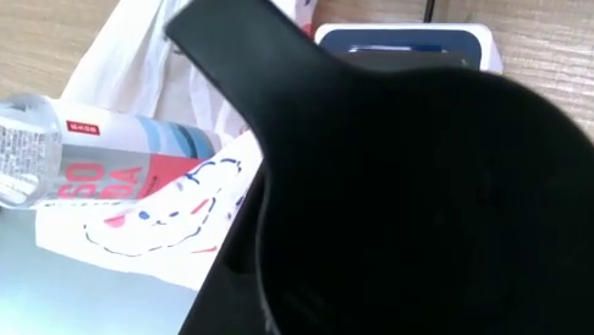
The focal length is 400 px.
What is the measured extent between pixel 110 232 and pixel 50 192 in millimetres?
43

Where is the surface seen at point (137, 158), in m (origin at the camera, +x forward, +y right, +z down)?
(0.225, -0.087, -0.005)

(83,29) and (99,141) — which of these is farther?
(83,29)

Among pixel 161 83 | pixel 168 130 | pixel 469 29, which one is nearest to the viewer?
pixel 469 29

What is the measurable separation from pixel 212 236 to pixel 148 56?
176 millimetres

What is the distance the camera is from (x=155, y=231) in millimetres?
237

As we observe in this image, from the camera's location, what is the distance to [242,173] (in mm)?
229

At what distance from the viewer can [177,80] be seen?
1.131 ft

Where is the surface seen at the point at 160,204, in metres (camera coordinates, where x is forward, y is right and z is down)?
(0.222, -0.074, 0.020)

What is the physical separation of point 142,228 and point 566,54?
0.258 m

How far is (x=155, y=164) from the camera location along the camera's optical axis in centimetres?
23.6

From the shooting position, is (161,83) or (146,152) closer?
(146,152)

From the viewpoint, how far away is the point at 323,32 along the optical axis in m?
0.224

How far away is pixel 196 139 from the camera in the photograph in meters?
0.270

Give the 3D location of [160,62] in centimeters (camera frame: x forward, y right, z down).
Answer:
(34.5, -11.4, -8.8)

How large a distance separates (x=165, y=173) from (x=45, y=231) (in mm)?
73

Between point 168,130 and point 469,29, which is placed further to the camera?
point 168,130

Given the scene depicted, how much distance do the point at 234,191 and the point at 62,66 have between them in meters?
0.310

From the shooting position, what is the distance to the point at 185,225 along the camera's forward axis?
0.246 meters

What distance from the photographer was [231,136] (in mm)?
313

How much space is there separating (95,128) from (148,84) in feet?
0.519

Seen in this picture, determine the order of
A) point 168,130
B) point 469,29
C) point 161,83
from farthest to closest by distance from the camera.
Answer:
point 161,83 > point 168,130 > point 469,29

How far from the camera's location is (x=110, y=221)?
0.742ft
